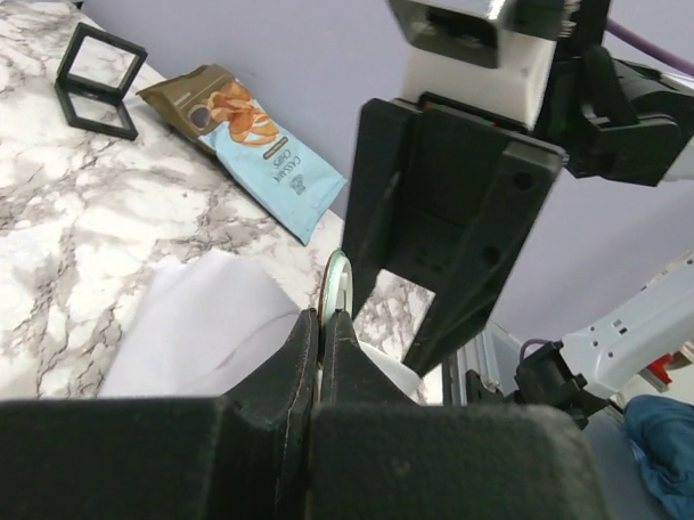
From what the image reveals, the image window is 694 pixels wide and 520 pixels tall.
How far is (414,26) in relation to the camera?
0.562ft

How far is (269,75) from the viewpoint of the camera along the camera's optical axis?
68.3cm

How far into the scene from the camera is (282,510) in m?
0.06

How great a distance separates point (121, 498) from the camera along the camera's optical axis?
2.9cm

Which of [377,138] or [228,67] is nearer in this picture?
[377,138]

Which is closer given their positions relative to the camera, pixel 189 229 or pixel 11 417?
pixel 11 417

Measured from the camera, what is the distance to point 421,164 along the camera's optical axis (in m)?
0.20

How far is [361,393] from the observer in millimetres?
80

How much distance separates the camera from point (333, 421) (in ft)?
0.11

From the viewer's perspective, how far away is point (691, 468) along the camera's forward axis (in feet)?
2.39

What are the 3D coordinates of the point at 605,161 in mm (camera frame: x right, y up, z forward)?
(148, 56, 254)

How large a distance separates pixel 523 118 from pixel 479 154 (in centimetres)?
2.2

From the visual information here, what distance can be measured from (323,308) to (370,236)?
0.233 feet

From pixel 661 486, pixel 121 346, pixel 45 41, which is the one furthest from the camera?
pixel 661 486

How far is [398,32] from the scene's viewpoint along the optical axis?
0.63 metres

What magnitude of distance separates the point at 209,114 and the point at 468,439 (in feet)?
2.02

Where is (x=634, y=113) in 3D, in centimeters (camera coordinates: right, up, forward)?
(15.6, 8.0, 24.2)

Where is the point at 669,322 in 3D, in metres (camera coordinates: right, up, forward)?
(0.305, -0.059, 0.418)

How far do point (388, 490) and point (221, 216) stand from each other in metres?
0.51

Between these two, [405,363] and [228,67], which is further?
[228,67]

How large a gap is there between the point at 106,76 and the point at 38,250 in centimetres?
32.1

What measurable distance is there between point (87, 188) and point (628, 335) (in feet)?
1.77

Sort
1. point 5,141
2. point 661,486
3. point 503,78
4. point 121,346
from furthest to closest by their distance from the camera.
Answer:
point 661,486, point 5,141, point 121,346, point 503,78
